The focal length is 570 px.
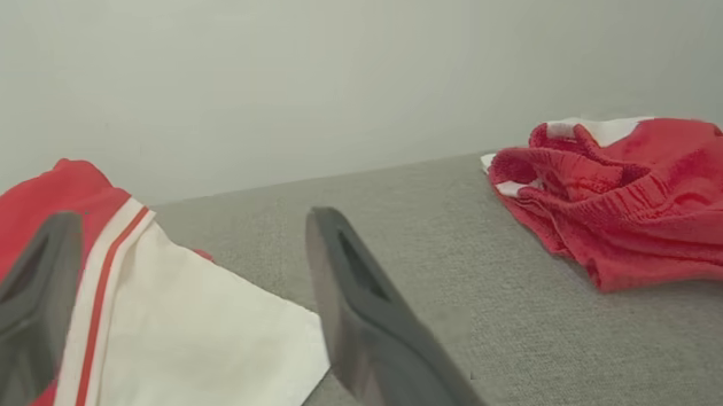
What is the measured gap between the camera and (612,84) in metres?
0.652

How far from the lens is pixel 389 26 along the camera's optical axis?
0.581 meters

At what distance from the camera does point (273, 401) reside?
23.7 centimetres

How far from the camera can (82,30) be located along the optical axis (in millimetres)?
515

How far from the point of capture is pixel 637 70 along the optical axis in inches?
25.64

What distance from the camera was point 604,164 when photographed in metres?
0.359

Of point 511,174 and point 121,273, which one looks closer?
point 121,273

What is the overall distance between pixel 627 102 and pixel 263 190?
416 mm

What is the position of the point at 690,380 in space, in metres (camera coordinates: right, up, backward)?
(0.130, -0.072, -0.261)

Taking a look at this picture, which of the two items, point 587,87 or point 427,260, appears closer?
point 427,260

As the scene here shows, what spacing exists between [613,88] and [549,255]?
0.378m

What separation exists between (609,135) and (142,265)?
1.038 feet

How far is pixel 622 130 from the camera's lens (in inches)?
16.51

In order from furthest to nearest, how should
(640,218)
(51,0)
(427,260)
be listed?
(51,0), (427,260), (640,218)

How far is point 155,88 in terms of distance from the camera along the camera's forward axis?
0.554 m

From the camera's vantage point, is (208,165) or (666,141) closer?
(666,141)

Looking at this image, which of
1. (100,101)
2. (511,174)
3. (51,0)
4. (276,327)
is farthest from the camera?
(100,101)

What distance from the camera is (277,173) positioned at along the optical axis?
0.618m

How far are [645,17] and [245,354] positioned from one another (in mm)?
558

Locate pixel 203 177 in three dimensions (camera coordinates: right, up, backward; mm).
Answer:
(-174, 31, -604)

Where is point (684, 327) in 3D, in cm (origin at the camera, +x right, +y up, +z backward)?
(14.0, -5.6, -28.8)

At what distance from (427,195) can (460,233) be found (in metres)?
0.060

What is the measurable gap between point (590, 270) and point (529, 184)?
7.9cm
